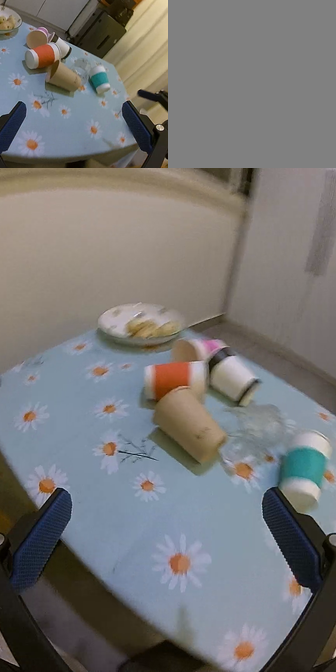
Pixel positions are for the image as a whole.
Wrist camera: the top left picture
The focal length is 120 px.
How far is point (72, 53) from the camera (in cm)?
54.8
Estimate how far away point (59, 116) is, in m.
0.285
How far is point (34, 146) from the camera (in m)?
0.195
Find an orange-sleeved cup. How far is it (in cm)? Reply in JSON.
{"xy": [42, 58], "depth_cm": 32.2}
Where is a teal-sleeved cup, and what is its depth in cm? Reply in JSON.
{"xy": [99, 80], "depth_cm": 43.6}
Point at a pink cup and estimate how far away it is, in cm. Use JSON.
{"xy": [37, 37], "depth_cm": 37.7}
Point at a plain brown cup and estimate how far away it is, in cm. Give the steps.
Position in the image: (64, 78)
Edge pixels: (49, 69), (77, 89)
Apparent size = √((77 - 49)² + (89 - 69)²) = 34 px
Actual size ≈ 9.9 cm
Depth = focal length · actual size / apparent size = 120 · 9.9 / 34 = 34.9 cm
